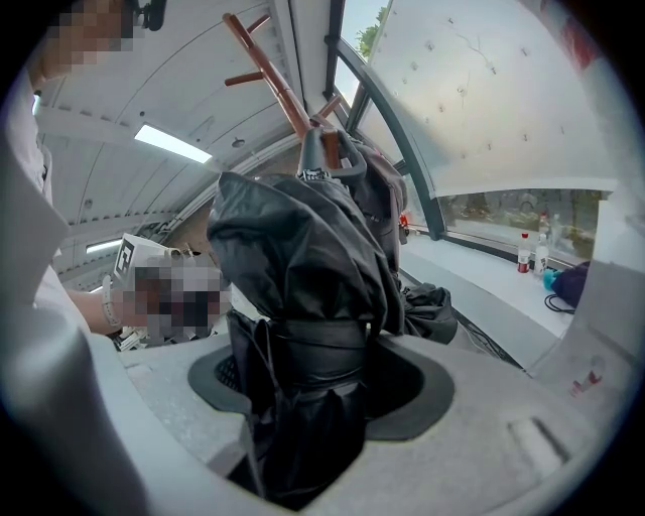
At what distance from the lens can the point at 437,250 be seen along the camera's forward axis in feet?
3.375

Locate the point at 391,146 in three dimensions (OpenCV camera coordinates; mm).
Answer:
(755, -1138, 1322)

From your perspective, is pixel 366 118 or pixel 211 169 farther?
pixel 211 169

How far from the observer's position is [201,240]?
3175 mm

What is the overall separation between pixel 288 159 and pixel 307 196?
345.3 centimetres

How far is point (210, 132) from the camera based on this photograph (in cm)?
159.9

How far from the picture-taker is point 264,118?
1.956 metres

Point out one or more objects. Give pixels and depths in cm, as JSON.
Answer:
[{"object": "bundled canopy", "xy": [303, 282], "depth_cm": 7.4}]

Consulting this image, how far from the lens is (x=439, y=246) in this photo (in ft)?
3.459

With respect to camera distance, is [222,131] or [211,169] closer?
[222,131]

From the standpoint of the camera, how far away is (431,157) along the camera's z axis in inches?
34.12

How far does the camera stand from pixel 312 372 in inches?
2.79

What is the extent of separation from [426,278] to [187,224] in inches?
185.78

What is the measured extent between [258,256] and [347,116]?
8.331 feet

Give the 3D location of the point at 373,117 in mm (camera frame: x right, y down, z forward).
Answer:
(572, -1466, 1252)

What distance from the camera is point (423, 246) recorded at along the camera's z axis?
1197 millimetres

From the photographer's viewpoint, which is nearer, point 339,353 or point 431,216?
point 339,353
